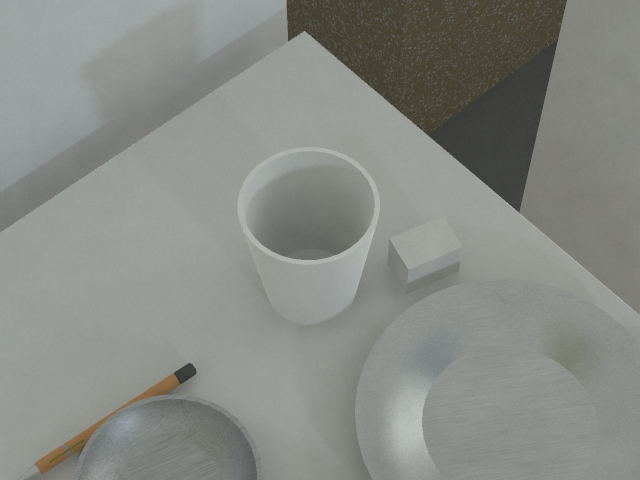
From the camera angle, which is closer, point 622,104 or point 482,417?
point 482,417

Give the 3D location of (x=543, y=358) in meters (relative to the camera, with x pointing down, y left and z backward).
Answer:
(0.072, -0.135, -0.743)

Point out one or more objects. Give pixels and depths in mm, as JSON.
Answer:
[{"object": "cup", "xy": [309, 225], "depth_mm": 771}]

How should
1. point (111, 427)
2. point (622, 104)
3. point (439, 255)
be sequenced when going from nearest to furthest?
point (111, 427) → point (439, 255) → point (622, 104)

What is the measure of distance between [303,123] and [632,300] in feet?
2.320

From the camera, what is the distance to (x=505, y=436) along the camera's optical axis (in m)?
0.716

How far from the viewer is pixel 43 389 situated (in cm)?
74.0

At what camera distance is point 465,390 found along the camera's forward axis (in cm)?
73.2

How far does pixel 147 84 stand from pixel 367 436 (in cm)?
31.3

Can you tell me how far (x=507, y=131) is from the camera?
2010mm

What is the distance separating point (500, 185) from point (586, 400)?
1.243 metres

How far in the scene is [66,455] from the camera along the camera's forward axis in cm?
71.0

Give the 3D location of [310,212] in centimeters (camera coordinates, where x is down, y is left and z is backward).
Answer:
(-1.7, 0.6, -76.1)

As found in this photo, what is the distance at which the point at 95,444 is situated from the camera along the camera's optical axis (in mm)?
700

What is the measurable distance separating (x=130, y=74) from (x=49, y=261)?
0.146 meters

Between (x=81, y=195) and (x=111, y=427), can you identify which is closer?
(x=111, y=427)

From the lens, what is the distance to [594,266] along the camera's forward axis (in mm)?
1451

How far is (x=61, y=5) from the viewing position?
753mm
